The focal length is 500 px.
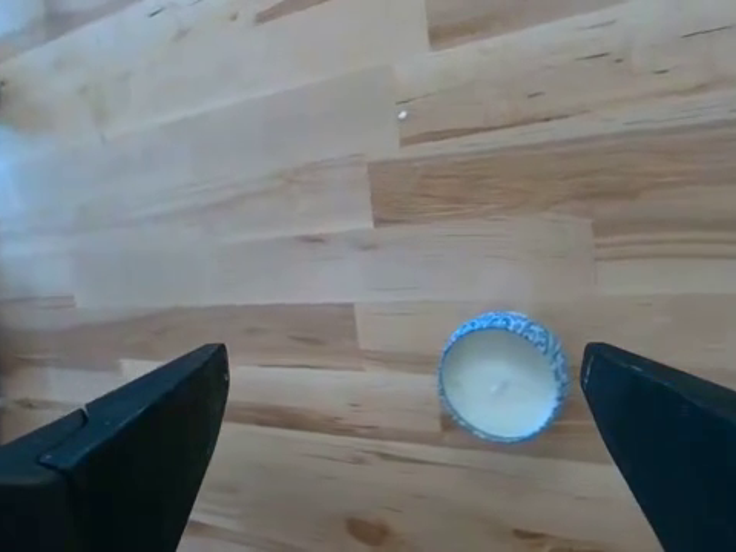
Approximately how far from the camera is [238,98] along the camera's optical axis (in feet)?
1.071

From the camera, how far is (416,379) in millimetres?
297

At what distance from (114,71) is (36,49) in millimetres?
100

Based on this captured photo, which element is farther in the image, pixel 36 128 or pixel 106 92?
pixel 36 128

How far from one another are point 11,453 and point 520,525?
282 millimetres

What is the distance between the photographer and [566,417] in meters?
0.261

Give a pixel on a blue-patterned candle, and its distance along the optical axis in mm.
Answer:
(500,376), 246 mm

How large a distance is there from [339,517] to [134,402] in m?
0.300

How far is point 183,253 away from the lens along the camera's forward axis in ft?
1.211

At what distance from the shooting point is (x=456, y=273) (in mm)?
277

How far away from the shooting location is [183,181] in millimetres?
359

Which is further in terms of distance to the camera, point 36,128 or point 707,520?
point 36,128

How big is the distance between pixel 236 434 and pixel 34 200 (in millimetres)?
286

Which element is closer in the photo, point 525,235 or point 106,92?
point 525,235

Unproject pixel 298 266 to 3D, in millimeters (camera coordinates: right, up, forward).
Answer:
(-45, 7, 324)

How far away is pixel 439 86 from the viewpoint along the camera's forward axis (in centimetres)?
26.6

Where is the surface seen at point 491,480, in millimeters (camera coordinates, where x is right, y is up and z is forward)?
(71, -118, 284)

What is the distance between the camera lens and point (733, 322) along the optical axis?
0.222 m
